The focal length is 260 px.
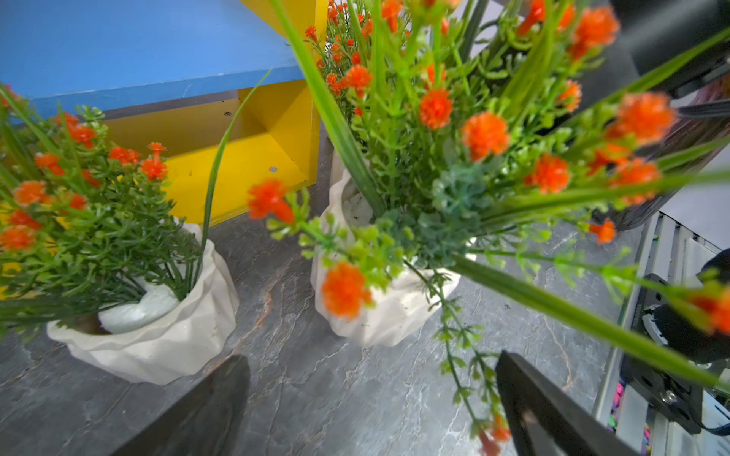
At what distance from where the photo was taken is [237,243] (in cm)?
27.0

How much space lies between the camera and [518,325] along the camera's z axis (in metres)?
0.28

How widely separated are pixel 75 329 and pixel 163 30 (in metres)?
0.21

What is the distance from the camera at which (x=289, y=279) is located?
259 millimetres

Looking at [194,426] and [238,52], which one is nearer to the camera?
[194,426]

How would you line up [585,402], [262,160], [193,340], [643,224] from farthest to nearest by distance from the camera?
[643,224] > [262,160] > [585,402] > [193,340]

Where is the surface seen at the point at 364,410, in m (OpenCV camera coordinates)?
(-0.002, 0.140, 0.206)

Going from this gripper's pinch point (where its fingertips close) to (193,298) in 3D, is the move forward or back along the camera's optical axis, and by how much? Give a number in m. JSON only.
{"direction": "forward", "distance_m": 0.061}

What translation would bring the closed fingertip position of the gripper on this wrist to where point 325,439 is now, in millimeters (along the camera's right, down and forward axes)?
(-31, 99, 95)

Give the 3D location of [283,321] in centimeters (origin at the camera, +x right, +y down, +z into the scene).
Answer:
(-7.7, 8.3, 23.3)

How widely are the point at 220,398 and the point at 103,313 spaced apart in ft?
0.39

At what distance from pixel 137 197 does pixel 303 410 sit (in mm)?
178

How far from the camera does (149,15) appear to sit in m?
0.22

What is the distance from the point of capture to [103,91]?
153 millimetres

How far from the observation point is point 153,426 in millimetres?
66

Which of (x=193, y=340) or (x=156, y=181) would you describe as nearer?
(x=156, y=181)

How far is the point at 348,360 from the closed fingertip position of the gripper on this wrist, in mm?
145

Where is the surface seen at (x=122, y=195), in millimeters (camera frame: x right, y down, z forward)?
(-105, -12, 109)

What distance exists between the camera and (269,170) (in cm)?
32.8

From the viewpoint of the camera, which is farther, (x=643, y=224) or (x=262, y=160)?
(x=643, y=224)

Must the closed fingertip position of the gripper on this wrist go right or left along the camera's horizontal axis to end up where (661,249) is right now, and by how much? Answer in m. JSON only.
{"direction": "right", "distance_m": 0.496}

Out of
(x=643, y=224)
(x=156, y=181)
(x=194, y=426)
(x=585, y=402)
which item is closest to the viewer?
(x=194, y=426)

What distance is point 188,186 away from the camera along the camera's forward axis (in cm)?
28.7

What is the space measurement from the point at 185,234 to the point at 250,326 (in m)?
0.11

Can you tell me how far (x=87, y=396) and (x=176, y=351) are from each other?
0.08m

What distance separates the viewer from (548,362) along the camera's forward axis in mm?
264

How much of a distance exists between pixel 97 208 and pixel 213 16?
237mm
